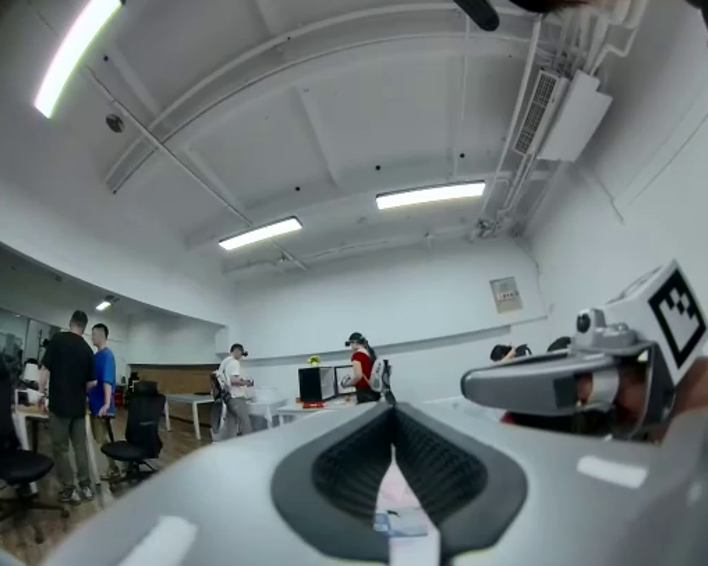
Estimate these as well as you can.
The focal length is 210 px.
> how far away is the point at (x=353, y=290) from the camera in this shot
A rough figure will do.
That's 3.4 m.
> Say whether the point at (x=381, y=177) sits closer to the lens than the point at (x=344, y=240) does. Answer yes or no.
Yes.
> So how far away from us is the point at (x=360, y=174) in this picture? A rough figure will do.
It's 2.5 m away.
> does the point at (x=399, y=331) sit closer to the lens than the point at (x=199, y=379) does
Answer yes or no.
Yes.
